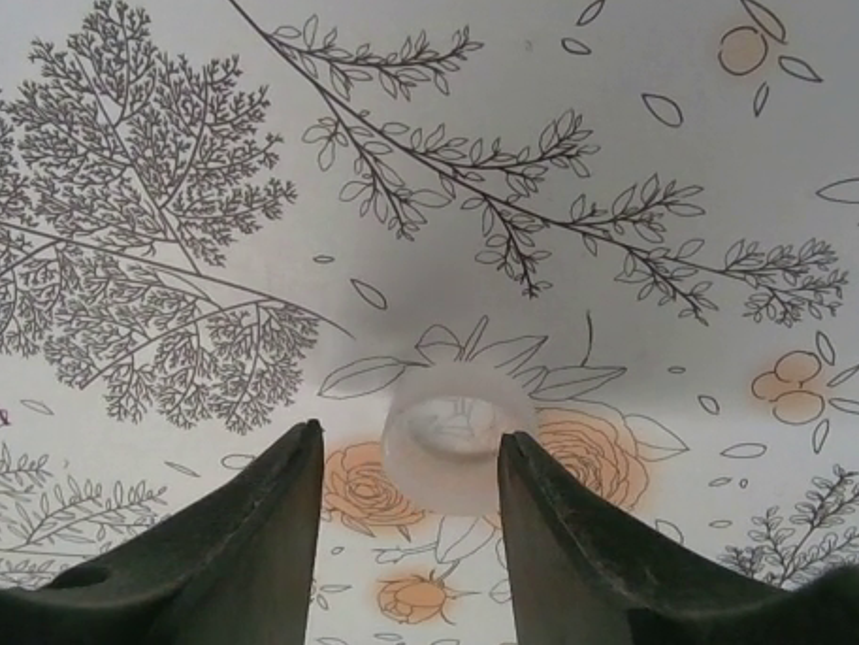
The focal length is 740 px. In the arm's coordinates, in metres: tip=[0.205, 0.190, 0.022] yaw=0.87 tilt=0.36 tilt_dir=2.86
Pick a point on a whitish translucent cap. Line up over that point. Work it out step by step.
Whitish translucent cap: at (454, 438)
Where the gripper would land: (419, 406)
Error right in the image ≈ 0.009 m
Error up in the image ≈ -0.009 m
Image right, in the arm's axes = (cos(yaw), sin(yaw)) = (cos(0.87), sin(0.87)) = (0.645, 0.764)
Image up, in the arm's axes = (-sin(yaw), cos(yaw)) = (-0.764, 0.645)
Move = error right × image right + error up × image up = 0.009 × (0.645, 0.764) + (-0.009) × (-0.764, 0.645) = (0.013, 0.001) m
Goal = tip + move = (0.205, 0.190) + (0.013, 0.001) = (0.218, 0.191) m
Distance to move = √(0.013² + 0.001²) = 0.013 m
Lined up already (within 0.02 m)? 0.013 < 0.02, so yes
